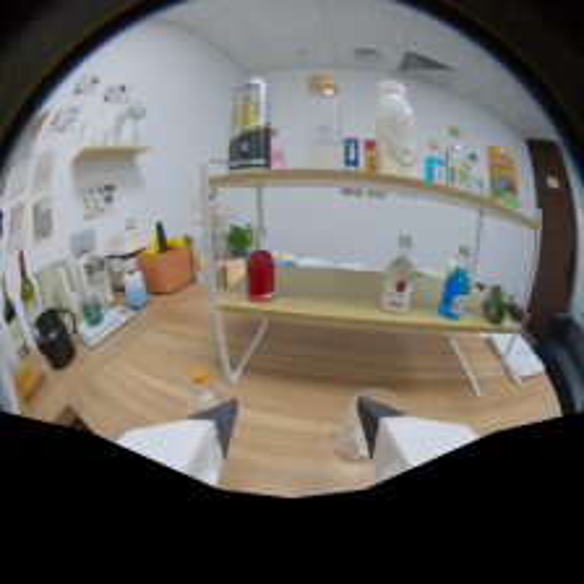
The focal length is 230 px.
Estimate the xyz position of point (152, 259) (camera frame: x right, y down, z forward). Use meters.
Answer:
(-0.467, -0.115, 0.654)

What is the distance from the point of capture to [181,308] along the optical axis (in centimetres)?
62.8

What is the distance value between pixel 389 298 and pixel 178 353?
425 millimetres

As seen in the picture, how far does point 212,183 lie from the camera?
0.792ft

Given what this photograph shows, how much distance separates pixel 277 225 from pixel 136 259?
156.1cm

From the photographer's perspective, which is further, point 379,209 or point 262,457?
point 379,209

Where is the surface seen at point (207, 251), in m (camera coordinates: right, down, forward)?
(-0.108, -0.053, 0.272)

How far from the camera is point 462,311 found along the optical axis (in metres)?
0.249

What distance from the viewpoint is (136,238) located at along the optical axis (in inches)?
27.49

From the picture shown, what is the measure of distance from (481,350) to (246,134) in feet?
2.158

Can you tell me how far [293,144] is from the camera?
5.775 ft

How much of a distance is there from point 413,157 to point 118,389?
59.7 centimetres

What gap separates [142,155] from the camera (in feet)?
2.563

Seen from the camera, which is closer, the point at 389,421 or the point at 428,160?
the point at 389,421

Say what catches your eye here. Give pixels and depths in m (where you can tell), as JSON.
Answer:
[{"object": "clear glass cup", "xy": [348, 434]}, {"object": "red label", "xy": [400, 285], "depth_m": 0.257}, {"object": "dark door", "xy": [551, 222]}, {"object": "black kettle", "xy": [56, 337]}, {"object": "yellow cap", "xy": [199, 376], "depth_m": 0.256}, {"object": "orange basket", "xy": [165, 269], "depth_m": 0.676}]

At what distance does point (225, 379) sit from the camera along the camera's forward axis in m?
0.382

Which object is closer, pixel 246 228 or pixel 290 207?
pixel 246 228

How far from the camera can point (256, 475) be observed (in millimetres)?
214
